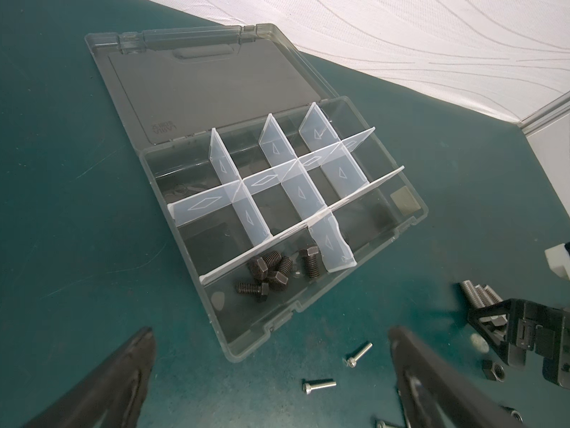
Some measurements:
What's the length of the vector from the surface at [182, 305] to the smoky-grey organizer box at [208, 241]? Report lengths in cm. 6.3 centimeters
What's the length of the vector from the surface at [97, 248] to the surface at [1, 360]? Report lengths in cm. 9.3 centimeters
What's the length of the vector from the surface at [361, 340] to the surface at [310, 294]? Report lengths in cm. 9.2 centimeters
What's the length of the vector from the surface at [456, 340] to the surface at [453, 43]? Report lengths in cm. 48.5 centimeters
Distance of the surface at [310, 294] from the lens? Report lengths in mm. 237 millimeters
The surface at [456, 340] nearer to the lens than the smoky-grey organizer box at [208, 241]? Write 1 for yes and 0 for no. 0
